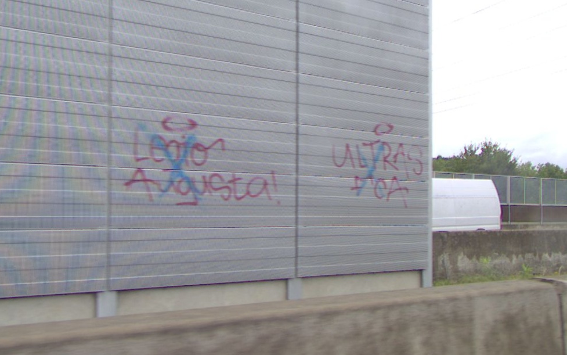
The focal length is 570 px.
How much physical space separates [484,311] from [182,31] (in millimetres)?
3475

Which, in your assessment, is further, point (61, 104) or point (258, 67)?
point (258, 67)

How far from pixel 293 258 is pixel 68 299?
2.32m

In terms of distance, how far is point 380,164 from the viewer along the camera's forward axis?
6.60 m

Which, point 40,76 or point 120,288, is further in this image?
point 120,288

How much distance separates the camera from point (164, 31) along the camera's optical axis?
16.4 feet

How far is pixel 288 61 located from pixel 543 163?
82.9 metres

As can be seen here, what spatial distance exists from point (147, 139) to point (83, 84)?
0.71m

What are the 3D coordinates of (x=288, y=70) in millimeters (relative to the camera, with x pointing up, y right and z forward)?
(1024, 39, 5823)

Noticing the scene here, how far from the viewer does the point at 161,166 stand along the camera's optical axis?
4948 mm

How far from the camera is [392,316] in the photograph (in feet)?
8.66

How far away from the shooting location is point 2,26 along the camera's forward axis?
414 centimetres

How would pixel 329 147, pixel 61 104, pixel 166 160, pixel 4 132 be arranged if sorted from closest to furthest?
pixel 4 132 < pixel 61 104 < pixel 166 160 < pixel 329 147

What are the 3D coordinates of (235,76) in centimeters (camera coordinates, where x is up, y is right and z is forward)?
(91, -46, 542)

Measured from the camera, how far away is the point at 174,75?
200 inches

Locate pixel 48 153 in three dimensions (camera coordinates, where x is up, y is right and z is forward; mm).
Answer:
(189, -1854, 4344)

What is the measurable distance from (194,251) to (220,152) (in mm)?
917

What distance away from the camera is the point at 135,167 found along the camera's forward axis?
484 cm

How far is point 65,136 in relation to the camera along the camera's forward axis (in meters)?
4.43

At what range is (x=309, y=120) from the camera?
19.7ft

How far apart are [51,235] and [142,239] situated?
791mm

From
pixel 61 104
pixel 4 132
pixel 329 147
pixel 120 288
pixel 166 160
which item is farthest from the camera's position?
pixel 329 147

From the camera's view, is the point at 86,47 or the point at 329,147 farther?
the point at 329,147
